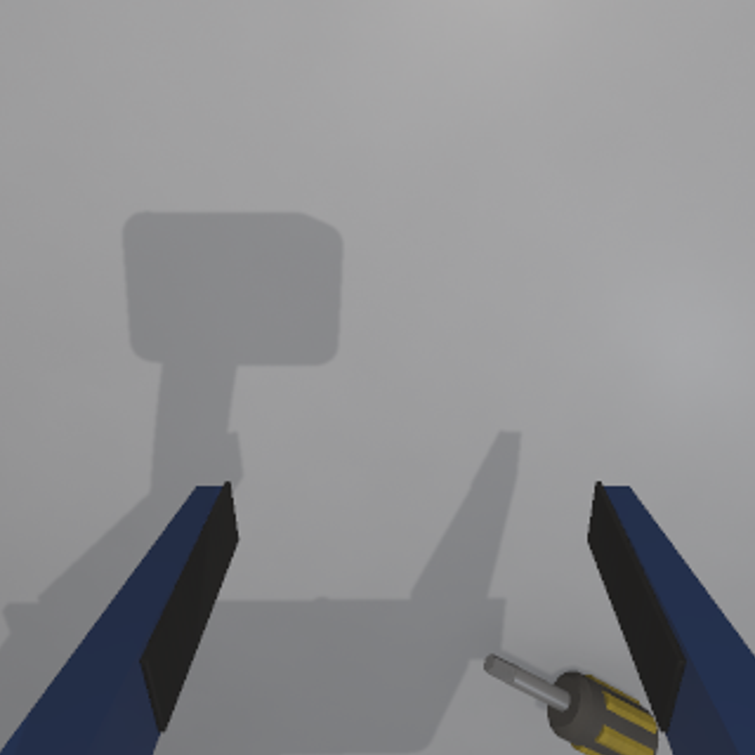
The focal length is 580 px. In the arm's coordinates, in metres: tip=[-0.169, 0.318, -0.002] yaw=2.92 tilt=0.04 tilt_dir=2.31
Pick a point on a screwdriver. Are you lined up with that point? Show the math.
Screwdriver: at (588, 716)
Where the gripper would land: (407, 379)
Gap right in the picture ≈ 0.063 m
Gap up in the picture ≈ -0.126 m
Picture right, in the arm's axes = (cos(yaw), sin(yaw)) = (cos(2.92), sin(2.92)) = (-0.976, 0.220)
Picture up, in the arm's axes = (-sin(yaw), cos(yaw)) = (-0.220, -0.976)
Move = gap right × picture right + gap up × picture up = 0.063 × (-0.976, 0.220) + (-0.126) × (-0.220, -0.976) = (-0.034, 0.137) m
Target = tip + move = (-0.169, 0.318) + (-0.034, 0.137) = (-0.203, 0.455) m
Distance to move = √((-0.034)² + 0.137²) = 0.141 m
Lined up (within 0.02 m)? 0.141 ≥ 0.02, so no
